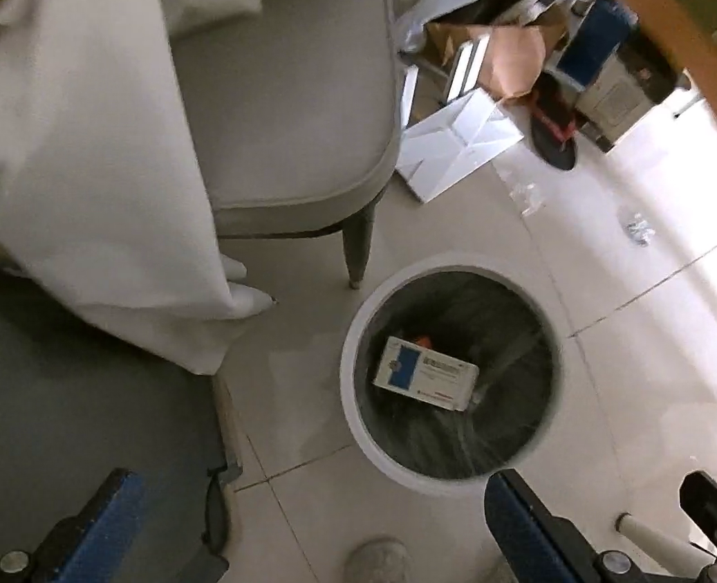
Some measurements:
In this image, is the spot at pixel column 68, row 528 over 100 mm away from the camera?

No.

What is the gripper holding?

The gripper isn't holding anything.

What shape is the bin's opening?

The bin's opening is round.

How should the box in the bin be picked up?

Reach in and grip opposite edges

